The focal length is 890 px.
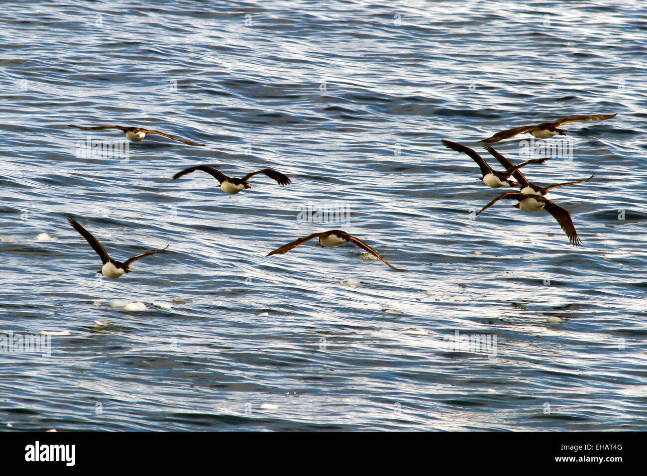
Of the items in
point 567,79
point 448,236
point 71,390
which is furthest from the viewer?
point 567,79

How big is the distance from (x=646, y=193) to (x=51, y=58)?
17.3 meters

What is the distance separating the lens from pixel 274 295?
13875 mm

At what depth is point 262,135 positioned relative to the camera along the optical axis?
71.5 feet

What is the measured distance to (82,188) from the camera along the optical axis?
58.0 feet

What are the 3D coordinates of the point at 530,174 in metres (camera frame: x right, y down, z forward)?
(4.78, -1.46, 20.47)

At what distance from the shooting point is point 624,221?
1788cm

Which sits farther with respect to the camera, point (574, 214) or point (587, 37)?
point (587, 37)

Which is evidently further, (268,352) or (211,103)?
(211,103)

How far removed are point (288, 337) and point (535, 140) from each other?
1284 centimetres

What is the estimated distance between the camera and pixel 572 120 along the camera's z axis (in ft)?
38.8

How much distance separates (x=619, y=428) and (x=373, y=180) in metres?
10.0

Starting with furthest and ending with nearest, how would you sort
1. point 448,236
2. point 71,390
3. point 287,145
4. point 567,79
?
point 567,79, point 287,145, point 448,236, point 71,390

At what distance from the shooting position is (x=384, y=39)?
99.9ft

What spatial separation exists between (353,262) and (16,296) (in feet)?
18.8

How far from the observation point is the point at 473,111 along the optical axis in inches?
949

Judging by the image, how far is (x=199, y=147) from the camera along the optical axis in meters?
20.3

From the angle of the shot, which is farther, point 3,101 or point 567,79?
point 567,79

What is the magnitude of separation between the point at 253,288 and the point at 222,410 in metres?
4.17

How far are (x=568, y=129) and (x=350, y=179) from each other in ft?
24.3

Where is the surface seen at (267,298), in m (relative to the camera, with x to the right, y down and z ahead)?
(-0.86, 0.94, 13.71)

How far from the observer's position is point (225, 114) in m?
23.2

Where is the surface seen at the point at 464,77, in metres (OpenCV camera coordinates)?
(4.30, -4.87, 27.03)
